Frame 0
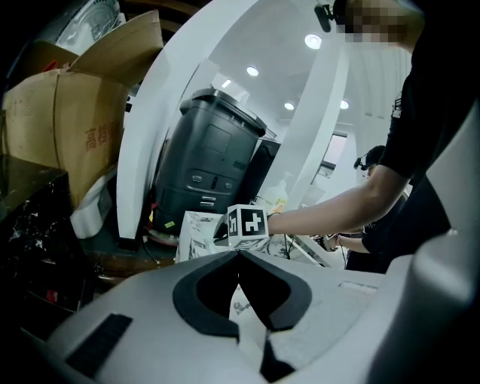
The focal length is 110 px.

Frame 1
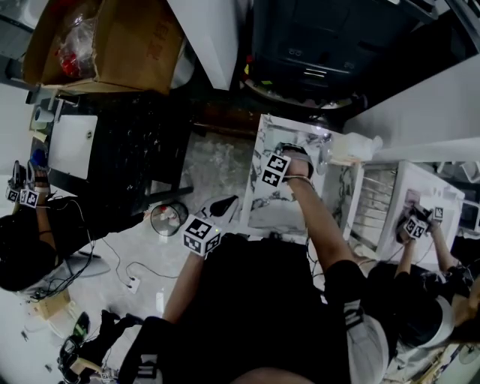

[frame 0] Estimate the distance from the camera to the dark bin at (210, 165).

~64.3 cm

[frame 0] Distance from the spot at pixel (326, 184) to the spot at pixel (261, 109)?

~428.7 cm

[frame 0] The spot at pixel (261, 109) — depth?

~412.0 cm

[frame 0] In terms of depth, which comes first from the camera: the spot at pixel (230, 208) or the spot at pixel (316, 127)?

the spot at pixel (230, 208)

